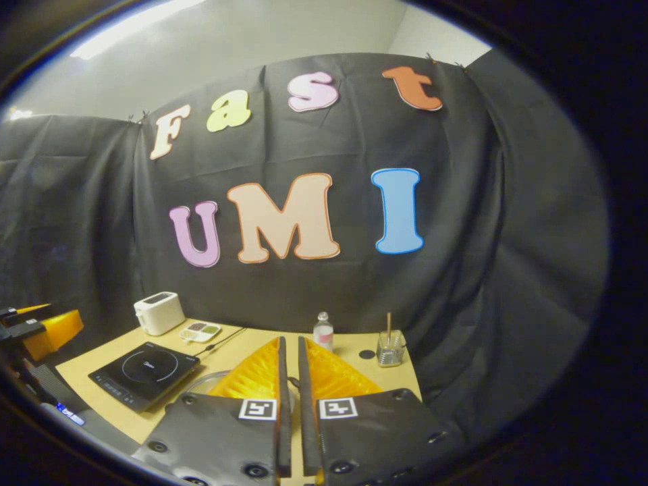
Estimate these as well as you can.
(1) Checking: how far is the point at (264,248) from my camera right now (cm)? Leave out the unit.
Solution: 74.1
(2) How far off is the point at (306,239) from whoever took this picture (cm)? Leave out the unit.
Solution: 71.7
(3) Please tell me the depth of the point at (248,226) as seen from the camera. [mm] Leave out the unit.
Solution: 731
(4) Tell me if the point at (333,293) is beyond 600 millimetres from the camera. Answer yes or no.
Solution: yes
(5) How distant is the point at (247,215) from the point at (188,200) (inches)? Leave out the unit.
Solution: 11.8
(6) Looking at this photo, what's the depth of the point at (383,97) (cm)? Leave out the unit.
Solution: 60.3
